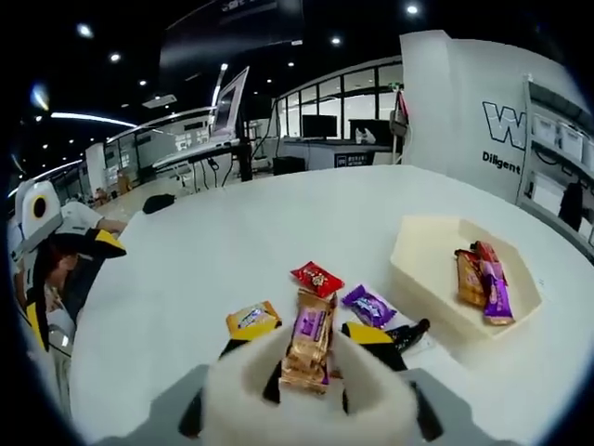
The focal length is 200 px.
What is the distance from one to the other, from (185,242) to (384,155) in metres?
2.386

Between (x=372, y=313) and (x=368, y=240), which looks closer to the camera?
(x=372, y=313)

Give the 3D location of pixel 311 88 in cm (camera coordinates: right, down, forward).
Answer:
(6.2, -371.6, 399.1)

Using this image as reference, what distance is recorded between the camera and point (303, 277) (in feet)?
0.598

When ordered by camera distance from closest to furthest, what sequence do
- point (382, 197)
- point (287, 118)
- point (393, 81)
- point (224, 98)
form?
point (382, 197)
point (224, 98)
point (393, 81)
point (287, 118)

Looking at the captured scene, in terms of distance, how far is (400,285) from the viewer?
0.553 ft

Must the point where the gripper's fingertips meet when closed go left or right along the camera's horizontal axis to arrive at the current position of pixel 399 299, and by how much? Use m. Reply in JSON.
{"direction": "right", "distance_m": 0.073}

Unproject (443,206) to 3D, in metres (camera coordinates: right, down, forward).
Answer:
(0.312, -0.063, 0.373)

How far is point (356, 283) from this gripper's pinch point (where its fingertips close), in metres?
0.067

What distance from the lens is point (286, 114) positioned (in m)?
4.891

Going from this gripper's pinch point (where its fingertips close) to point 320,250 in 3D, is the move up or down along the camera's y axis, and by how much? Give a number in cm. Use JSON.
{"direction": "up", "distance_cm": 3.5}

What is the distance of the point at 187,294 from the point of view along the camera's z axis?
0.547 feet

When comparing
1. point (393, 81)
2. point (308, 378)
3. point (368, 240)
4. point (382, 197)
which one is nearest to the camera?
point (308, 378)

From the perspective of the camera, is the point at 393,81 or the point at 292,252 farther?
the point at 393,81

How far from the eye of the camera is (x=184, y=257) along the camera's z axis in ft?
0.720

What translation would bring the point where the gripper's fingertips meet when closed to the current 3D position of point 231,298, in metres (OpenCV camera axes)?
(-0.084, 0.006, 0.039)

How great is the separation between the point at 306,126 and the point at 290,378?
8.995 ft

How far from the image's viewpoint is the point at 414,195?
17.15 inches

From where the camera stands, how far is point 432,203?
391 mm

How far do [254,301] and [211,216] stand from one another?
0.236m

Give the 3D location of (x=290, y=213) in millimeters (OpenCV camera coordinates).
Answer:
(-32, -35, 333)

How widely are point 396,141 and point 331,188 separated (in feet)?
7.182

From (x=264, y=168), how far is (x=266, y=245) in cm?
406.0

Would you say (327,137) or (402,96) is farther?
(327,137)

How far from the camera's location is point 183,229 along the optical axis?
291 millimetres

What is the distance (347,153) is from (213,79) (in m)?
3.968

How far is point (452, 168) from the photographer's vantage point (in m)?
1.726
